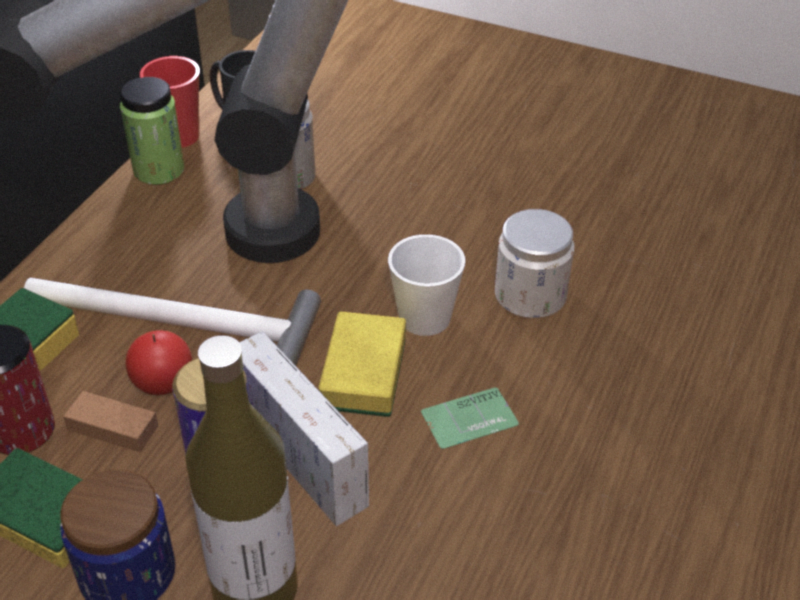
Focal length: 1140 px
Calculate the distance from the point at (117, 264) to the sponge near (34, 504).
0.36 meters
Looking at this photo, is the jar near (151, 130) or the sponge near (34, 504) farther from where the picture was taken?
The jar
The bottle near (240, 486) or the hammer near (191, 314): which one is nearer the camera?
The bottle
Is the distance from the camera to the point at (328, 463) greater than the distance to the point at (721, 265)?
No
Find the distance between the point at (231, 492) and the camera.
0.85 meters
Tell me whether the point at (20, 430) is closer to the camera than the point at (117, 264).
Yes
